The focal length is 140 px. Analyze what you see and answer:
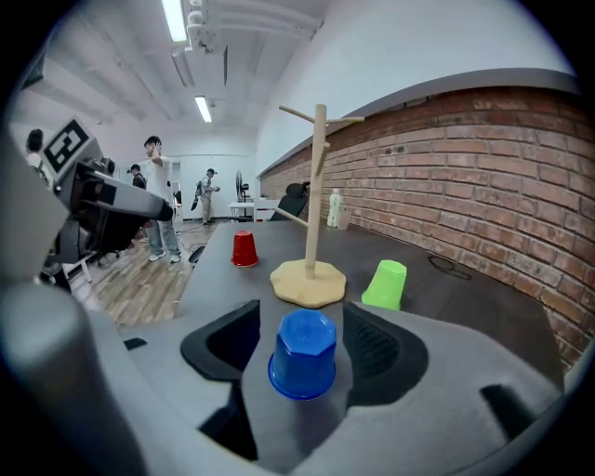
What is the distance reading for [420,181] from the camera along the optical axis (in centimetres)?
47.8

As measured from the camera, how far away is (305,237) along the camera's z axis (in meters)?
0.597

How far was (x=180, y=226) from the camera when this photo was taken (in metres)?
3.401

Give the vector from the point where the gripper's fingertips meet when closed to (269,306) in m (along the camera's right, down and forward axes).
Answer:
(-0.043, 0.069, 0.110)

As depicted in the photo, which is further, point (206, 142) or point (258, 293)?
point (206, 142)

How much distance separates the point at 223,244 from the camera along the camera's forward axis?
0.462 m

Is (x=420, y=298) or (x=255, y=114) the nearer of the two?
(x=420, y=298)

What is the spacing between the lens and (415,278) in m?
0.296

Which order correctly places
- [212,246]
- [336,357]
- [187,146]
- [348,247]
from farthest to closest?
[187,146] → [348,247] → [212,246] → [336,357]

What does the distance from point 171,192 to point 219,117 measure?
3021mm

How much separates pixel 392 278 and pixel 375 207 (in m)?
0.642

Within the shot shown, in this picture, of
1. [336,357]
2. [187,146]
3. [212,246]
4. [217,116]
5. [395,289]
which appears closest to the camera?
[336,357]

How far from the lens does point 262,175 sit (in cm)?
387.9

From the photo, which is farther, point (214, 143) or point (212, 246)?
point (214, 143)

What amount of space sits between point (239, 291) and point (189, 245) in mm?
2749

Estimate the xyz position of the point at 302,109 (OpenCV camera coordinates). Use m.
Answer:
(0.037, -1.242, 1.130)

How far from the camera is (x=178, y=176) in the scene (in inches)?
147.93

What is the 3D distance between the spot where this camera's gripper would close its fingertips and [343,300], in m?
0.170

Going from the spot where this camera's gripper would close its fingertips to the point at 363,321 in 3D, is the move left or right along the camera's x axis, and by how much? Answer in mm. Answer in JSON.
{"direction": "right", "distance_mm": 43}

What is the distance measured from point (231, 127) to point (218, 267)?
5.297 m

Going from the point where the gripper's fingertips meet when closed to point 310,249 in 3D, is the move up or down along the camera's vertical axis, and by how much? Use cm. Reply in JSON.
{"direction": "up", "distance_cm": 2.2}

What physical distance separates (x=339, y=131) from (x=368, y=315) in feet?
3.955

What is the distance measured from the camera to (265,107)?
281.5cm

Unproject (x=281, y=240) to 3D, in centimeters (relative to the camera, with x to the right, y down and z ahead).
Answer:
(-6.9, 2.7, 54.5)

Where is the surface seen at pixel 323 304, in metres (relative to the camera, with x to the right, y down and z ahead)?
(0.042, 0.120, 0.220)

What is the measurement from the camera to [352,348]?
0.240 ft

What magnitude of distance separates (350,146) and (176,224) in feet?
16.420
